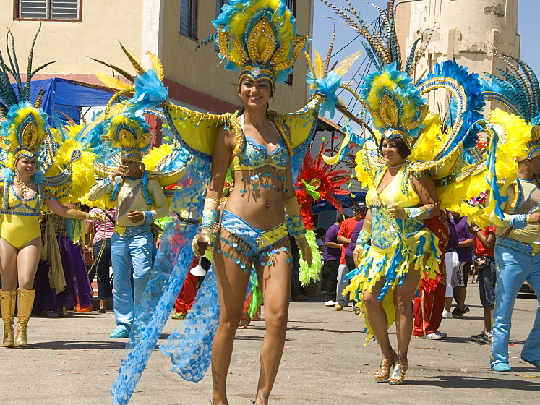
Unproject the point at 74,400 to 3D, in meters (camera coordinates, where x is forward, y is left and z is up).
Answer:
(6.27, 1.25, -1.26)

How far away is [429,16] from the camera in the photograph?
46062 mm

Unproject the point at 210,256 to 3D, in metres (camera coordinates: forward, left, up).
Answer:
(5.84, 0.35, -0.32)

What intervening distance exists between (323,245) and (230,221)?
13.7 m

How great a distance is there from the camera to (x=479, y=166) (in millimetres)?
8196

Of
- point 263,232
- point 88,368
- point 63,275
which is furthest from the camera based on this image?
point 63,275

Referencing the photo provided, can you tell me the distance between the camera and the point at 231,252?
18.8 feet

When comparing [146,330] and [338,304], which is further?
[338,304]

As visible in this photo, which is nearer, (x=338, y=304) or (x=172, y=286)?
(x=172, y=286)

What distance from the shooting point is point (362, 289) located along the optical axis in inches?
317

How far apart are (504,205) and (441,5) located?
3782 centimetres

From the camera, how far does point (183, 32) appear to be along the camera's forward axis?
2075 cm

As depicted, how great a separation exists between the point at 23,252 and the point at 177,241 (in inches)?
135

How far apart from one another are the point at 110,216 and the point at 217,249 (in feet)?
19.1

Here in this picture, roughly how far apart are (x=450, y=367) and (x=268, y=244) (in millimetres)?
3851

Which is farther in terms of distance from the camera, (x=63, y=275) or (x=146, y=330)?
(x=63, y=275)

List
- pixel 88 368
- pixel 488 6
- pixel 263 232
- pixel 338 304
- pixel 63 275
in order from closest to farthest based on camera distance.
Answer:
pixel 263 232
pixel 88 368
pixel 63 275
pixel 338 304
pixel 488 6

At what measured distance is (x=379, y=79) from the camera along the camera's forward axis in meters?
8.11

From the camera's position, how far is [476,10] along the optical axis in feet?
147

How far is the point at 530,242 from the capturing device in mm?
8783

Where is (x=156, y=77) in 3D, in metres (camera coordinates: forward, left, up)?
(5.70, 0.66, 0.72)

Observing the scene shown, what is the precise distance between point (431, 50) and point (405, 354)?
39613 mm

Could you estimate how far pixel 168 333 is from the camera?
10.4 metres
